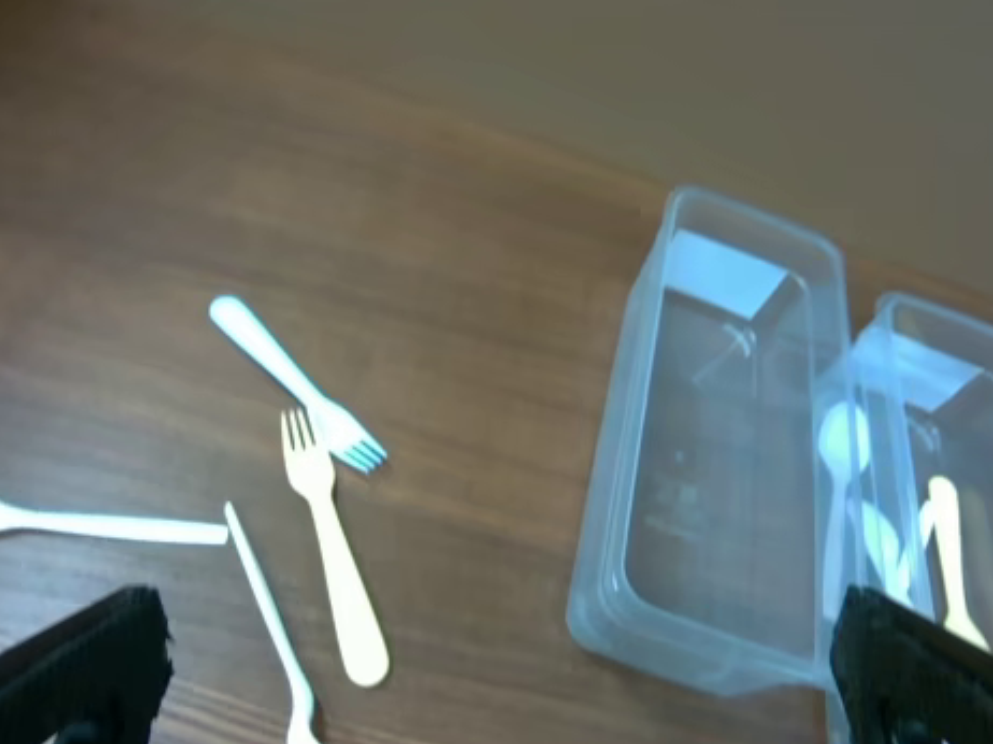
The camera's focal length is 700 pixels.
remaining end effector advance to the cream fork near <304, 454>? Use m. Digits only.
0.277
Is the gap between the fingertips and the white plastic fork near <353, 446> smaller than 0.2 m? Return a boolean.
false
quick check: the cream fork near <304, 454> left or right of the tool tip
left
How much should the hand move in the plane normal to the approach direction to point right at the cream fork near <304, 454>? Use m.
left 0.118; down 0.151
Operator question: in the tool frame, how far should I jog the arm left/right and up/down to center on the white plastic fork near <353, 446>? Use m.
left 0.091; down 0.152
